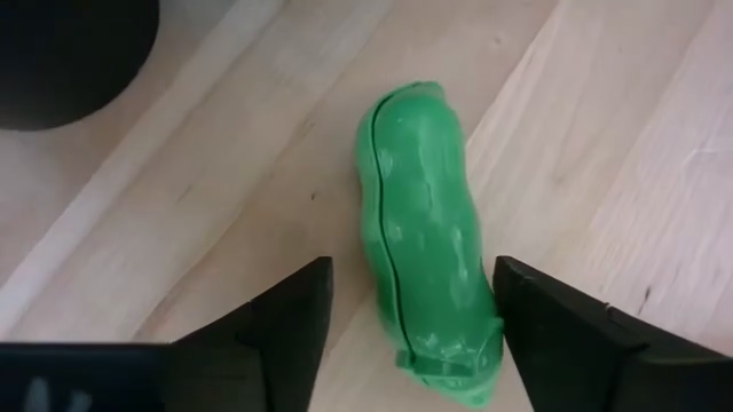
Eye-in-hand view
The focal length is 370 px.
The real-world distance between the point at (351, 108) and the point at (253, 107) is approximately 3 cm.
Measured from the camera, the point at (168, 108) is 11 cm away.
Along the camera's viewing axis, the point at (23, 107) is 10 cm out.
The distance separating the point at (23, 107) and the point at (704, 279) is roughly 21 cm.
